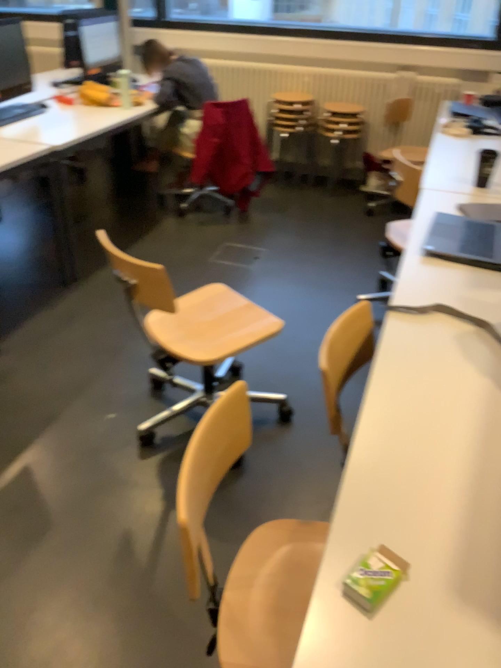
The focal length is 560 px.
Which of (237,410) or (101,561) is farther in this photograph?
(101,561)

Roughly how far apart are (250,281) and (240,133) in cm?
127

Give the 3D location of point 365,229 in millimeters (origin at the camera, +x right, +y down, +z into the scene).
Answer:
(793, -665, 3848)

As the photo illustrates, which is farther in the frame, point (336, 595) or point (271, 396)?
point (271, 396)

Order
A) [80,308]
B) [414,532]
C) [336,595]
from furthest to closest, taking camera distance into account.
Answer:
1. [80,308]
2. [414,532]
3. [336,595]

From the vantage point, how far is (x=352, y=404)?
229cm

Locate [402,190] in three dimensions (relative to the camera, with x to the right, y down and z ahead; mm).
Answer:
(690, -617, 2545)

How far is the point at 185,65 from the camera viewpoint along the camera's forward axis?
12.3 ft

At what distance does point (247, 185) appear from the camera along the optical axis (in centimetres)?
396

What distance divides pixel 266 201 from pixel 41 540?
3.19m

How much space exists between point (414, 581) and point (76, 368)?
75.2 inches

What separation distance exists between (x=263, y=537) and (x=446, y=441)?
0.46m

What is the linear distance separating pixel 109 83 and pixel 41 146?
3.65 ft

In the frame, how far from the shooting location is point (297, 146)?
15.5ft

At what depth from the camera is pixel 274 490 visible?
1.86 metres

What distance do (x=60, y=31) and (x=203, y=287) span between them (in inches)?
115

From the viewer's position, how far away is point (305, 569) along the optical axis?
1.14 metres

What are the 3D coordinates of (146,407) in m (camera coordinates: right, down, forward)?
(-0.40, 0.31, 2.19)

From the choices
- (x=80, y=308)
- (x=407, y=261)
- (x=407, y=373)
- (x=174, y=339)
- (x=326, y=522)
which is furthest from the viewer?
(x=80, y=308)

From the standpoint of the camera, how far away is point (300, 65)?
4.45 m

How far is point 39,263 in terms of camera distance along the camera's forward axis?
3291mm

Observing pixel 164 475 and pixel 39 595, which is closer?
pixel 39 595

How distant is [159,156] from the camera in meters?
4.02
